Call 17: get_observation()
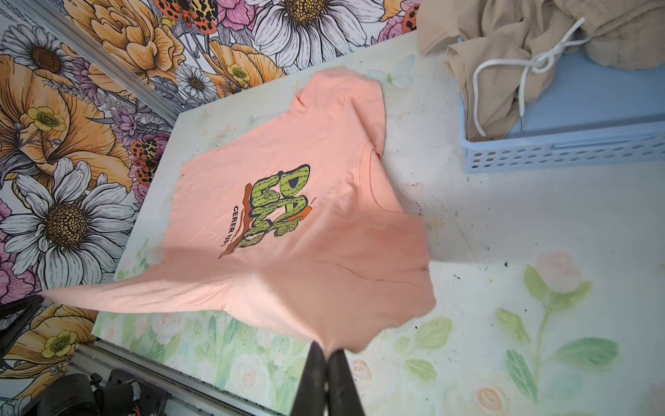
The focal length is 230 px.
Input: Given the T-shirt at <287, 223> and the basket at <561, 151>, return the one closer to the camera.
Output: the basket
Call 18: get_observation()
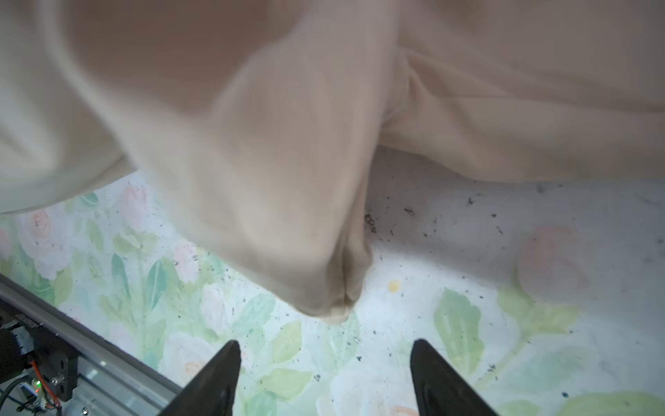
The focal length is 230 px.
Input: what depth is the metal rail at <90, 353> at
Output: 28.8 cm
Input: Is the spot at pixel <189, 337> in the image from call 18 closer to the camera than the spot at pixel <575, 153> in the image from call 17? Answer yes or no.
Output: yes
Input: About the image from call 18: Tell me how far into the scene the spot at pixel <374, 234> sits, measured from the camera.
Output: 16.0 cm
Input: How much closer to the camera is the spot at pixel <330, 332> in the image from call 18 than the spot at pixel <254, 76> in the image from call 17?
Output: 50.9 cm
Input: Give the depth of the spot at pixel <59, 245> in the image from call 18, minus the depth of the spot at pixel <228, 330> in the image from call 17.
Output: -15.9 cm
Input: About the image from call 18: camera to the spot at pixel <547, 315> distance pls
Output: 13.4 cm
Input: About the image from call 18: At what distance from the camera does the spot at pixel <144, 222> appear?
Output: 23.1 cm
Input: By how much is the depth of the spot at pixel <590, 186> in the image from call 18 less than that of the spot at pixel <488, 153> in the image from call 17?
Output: 17.5 cm
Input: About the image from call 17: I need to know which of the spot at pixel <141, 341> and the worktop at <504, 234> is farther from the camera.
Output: the spot at pixel <141, 341>
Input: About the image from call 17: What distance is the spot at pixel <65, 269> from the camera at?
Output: 61.6 cm
